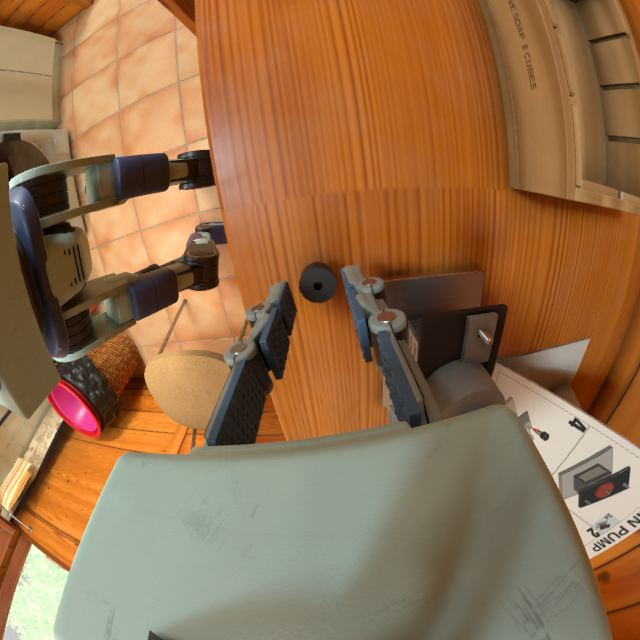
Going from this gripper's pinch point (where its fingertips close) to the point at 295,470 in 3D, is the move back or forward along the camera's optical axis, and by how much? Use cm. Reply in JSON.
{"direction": "back", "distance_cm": 12.8}

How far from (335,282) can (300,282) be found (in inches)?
0.97

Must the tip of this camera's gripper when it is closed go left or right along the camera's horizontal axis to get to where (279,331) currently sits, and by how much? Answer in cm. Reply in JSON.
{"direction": "left", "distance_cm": 2.0}

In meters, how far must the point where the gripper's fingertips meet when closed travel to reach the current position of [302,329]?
0.088

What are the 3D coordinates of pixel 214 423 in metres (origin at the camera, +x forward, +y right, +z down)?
(0.082, -0.035, 0.034)

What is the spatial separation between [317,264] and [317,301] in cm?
2.7

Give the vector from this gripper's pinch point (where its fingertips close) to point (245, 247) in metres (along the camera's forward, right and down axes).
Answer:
(0.046, -0.060, -0.050)

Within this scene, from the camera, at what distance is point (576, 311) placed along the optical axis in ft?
0.801

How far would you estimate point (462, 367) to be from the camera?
0.585 ft

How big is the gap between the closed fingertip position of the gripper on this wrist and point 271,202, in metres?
0.094

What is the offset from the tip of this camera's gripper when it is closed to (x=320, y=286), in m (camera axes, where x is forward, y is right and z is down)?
(0.029, 0.002, -0.014)

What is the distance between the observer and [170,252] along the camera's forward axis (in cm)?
110.3

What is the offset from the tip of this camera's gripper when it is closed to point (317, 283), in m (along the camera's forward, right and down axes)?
(0.036, -0.001, -0.017)

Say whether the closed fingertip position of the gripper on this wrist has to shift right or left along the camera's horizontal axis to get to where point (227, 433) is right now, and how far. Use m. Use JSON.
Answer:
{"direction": "left", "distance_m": 0.029}

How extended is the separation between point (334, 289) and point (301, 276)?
0.99 inches

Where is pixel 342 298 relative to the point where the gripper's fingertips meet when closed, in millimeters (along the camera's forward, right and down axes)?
(69, 21, -9)

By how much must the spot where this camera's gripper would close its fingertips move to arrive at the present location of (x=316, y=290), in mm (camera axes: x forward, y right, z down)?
(24, -1, -11)

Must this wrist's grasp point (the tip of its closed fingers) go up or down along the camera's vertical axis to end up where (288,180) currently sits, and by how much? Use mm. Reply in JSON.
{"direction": "up", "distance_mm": 96}

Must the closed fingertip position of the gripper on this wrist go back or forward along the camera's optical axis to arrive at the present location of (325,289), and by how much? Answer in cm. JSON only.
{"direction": "forward", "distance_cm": 2.4}

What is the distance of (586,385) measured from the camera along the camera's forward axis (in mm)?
316
